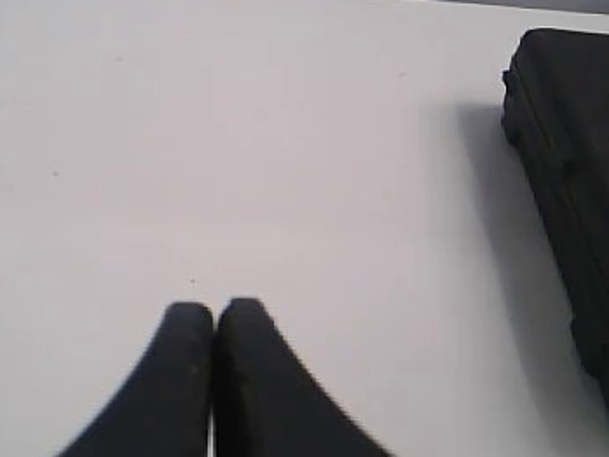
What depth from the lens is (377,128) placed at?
516mm

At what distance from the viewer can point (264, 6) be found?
641mm

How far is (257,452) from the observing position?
0.08 metres

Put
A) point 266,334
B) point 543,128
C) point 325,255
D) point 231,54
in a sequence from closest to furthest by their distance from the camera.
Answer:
point 266,334
point 325,255
point 543,128
point 231,54

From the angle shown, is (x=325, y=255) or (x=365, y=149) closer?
(x=325, y=255)

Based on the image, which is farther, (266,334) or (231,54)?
(231,54)

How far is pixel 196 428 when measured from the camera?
8.3 centimetres

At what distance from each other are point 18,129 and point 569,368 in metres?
0.31

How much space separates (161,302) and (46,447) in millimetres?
86

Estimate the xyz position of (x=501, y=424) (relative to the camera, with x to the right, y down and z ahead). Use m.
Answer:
(0.075, 0.075, 0.351)

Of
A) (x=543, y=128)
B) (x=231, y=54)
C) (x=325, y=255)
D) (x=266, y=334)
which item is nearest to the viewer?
(x=266, y=334)

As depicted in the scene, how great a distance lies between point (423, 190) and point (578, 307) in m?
0.11

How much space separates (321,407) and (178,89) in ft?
1.50

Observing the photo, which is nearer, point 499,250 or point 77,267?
point 77,267

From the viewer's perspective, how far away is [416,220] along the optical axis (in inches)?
17.61

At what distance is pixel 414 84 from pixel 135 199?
21.9 cm

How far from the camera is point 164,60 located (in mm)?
557

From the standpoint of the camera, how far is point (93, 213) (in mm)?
421

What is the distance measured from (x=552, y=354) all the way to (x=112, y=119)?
0.27 m

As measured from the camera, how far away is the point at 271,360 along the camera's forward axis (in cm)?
9.9

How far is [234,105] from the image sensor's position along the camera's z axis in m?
0.52

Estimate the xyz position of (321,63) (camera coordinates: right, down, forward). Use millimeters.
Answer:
(12, -111, 575)

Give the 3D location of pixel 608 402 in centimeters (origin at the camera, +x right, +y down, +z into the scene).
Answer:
(11.5, 6.6, 35.4)
